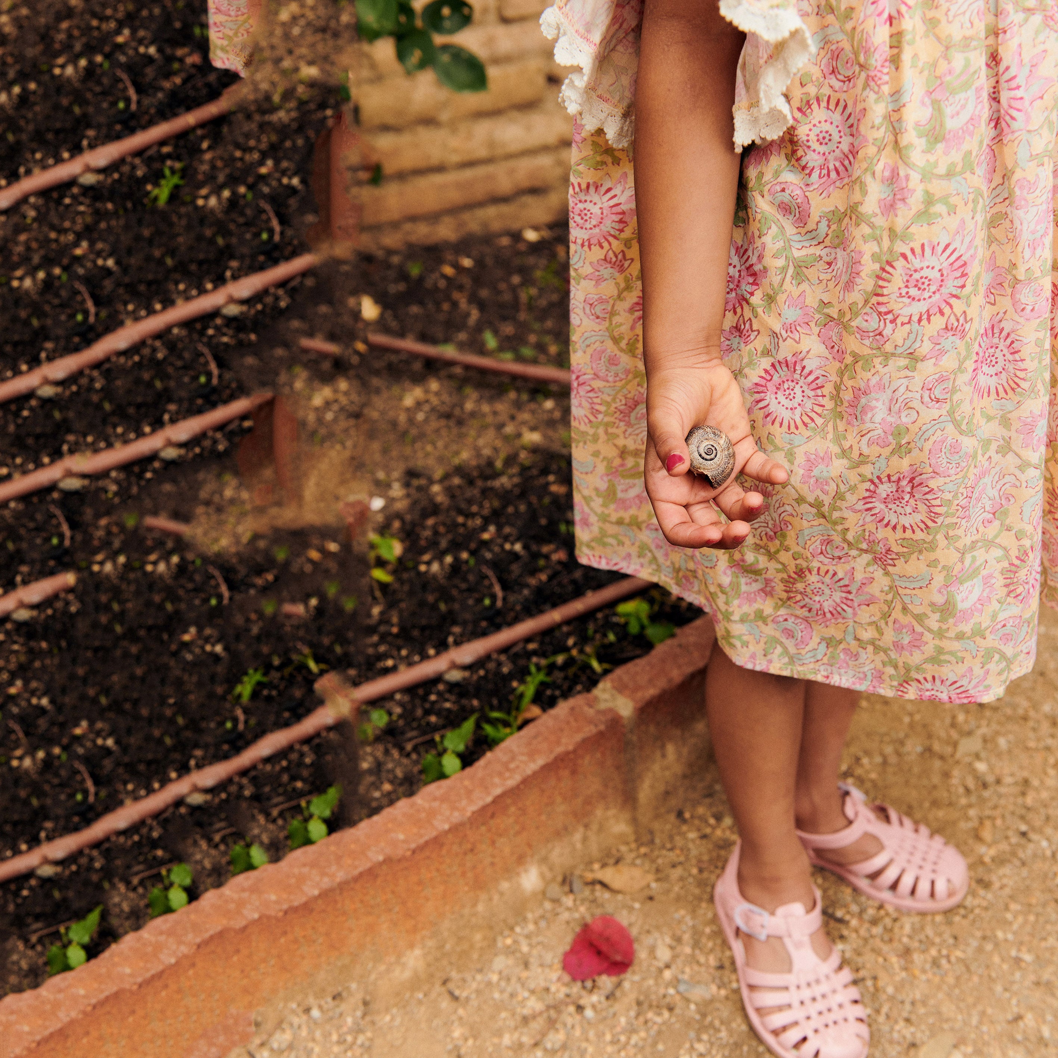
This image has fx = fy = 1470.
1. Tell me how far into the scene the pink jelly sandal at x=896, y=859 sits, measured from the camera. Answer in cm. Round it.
The depth of the pink jelly sandal at x=896, y=859 is 107 centimetres.
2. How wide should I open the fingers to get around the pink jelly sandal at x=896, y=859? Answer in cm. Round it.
A grasp on the pink jelly sandal at x=896, y=859 requires a jaw opening of about 6 centimetres.
